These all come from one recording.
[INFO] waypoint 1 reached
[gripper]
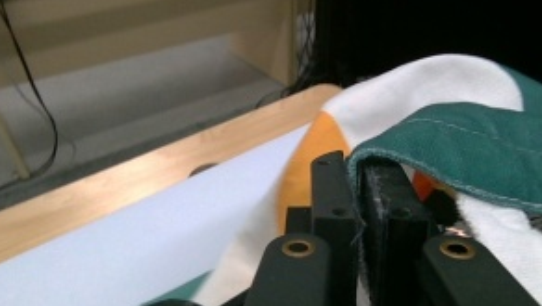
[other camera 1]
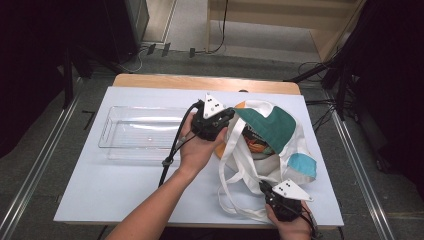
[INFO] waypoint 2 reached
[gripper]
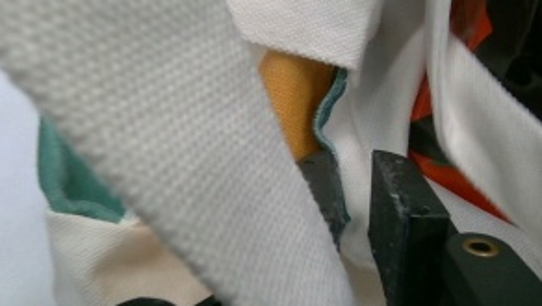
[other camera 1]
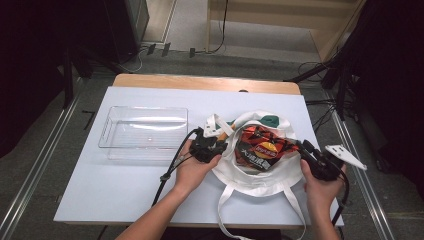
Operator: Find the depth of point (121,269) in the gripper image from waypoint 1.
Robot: Around 0.33 metres
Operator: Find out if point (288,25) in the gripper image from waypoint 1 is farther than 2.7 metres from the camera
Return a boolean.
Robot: False
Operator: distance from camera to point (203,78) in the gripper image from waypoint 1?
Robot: Around 2.12 metres
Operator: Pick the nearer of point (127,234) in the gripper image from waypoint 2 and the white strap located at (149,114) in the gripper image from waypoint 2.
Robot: The white strap located at (149,114) in the gripper image from waypoint 2
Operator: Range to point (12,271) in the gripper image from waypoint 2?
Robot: Around 0.15 metres
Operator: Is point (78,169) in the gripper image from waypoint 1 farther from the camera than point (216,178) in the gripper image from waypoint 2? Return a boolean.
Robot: True
